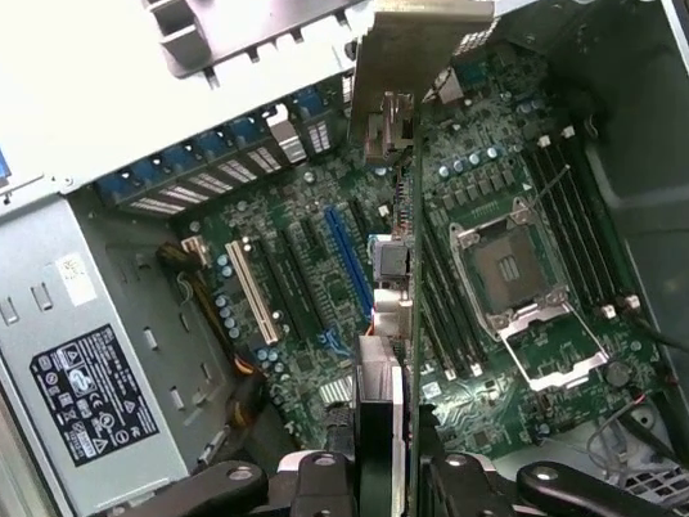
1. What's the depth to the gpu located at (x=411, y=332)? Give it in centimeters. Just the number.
13.0
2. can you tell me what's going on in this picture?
a gripper is holding an expansion card edge-on above the green motherboard inside an open desktop computer case.
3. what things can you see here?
computer case, motherboard, expansion card, power supply, memory slots, cables, black gripper
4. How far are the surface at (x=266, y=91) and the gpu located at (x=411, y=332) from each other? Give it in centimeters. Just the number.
17.4
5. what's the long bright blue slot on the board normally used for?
plugging in an expansion card
